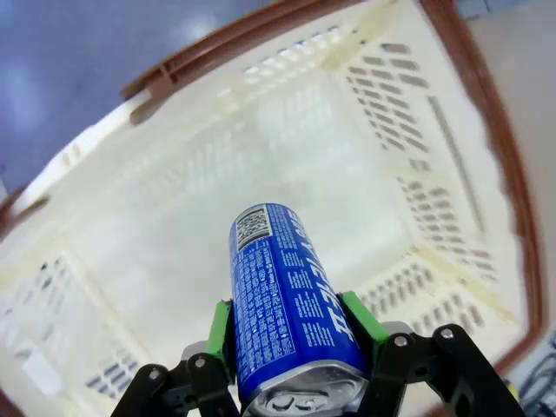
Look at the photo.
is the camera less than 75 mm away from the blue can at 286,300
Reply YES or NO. NO
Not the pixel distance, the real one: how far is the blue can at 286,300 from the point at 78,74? approximately 319 mm
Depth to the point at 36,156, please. approximately 278 mm
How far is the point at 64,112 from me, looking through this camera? approximately 275 mm
